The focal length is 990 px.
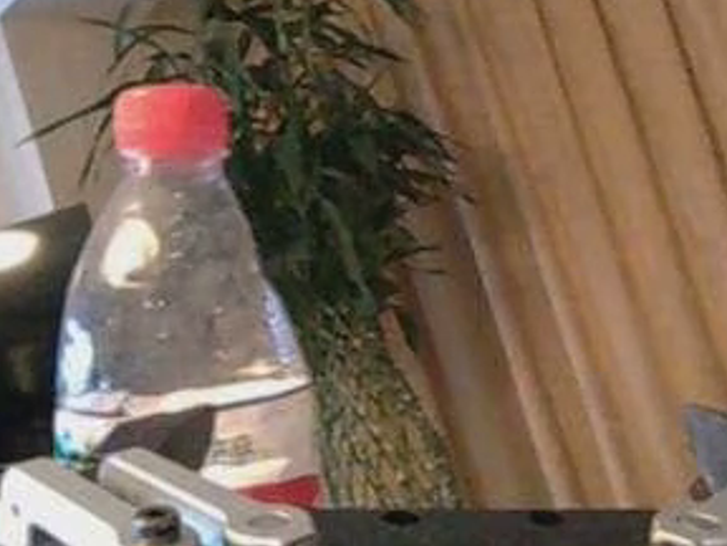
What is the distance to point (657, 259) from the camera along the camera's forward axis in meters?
2.426

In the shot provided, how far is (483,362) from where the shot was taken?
9.298ft

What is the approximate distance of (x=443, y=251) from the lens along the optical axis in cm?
286.3

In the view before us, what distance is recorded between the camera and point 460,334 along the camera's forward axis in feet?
9.420

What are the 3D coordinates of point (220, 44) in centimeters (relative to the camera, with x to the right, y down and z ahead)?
(-33.0, -53.3, 227.9)

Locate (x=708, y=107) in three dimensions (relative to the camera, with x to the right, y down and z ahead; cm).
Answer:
(81.2, -39.0, 227.2)

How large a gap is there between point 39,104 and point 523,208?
139.4cm

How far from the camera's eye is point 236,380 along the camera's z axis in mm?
268

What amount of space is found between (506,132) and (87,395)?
2.447m

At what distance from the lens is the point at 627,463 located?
2.574 m

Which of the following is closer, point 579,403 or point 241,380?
point 241,380

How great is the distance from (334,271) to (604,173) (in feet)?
2.496

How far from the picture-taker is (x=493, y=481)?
2.891m

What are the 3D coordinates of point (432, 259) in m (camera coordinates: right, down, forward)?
(0.205, -0.044, 2.898)

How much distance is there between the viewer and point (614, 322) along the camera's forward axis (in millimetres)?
2548

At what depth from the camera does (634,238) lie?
8.068 feet

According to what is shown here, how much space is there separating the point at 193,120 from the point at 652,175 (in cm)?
224.9

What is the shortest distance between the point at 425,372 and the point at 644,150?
96.6 centimetres

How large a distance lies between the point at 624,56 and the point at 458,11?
0.522m
